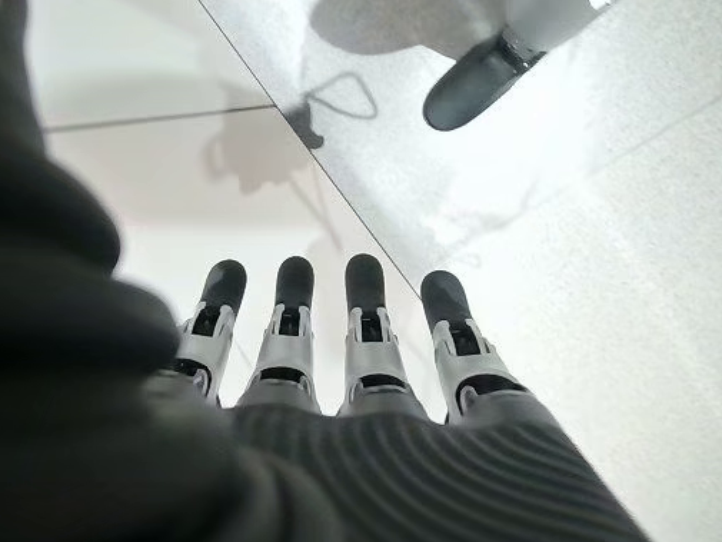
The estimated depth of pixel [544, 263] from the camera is 59 centimeters.
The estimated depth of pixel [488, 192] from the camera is 57 centimeters.
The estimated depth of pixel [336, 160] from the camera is 56 centimeters.
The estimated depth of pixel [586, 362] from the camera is 64 centimeters.
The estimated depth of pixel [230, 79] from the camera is 40 centimeters.
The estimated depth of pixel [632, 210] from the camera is 56 centimeters.
